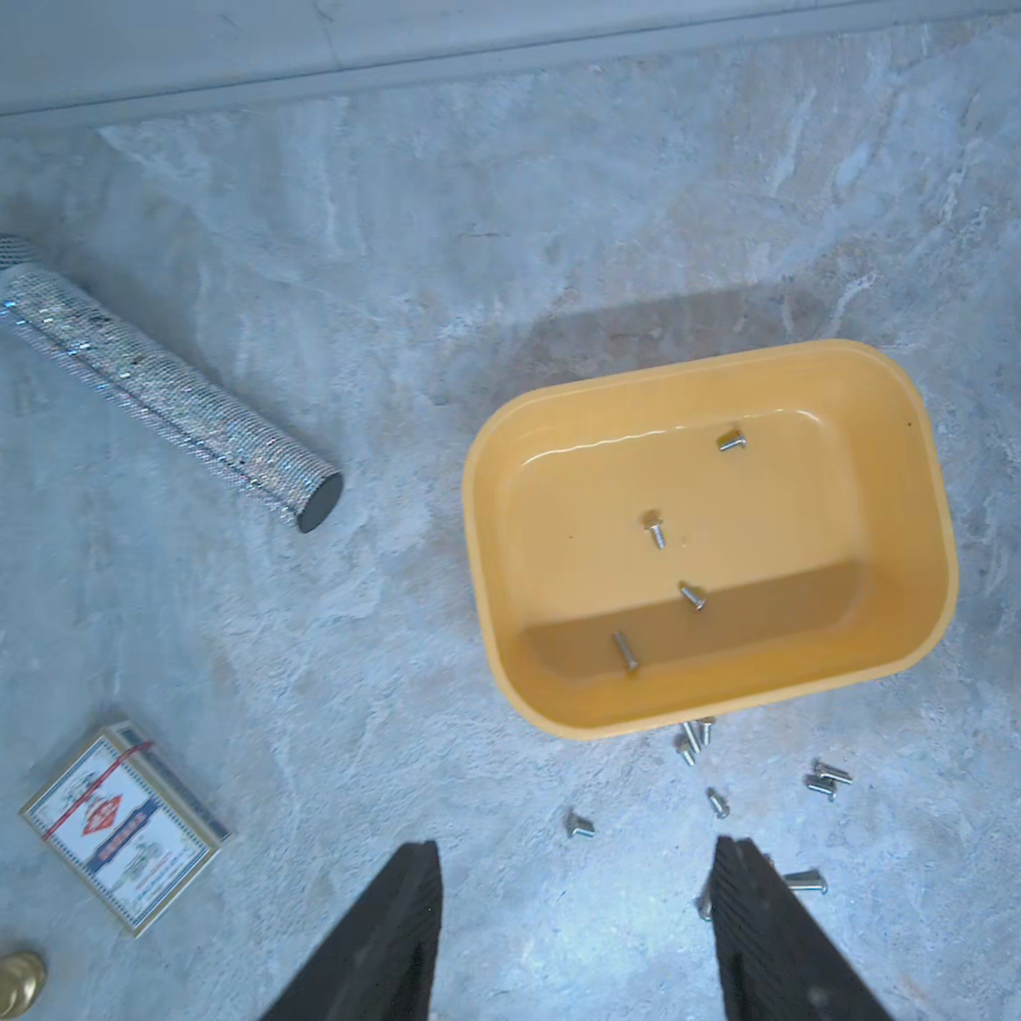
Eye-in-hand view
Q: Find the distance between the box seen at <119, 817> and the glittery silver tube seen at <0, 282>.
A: 25.9cm
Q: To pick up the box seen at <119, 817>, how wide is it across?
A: 8.4cm
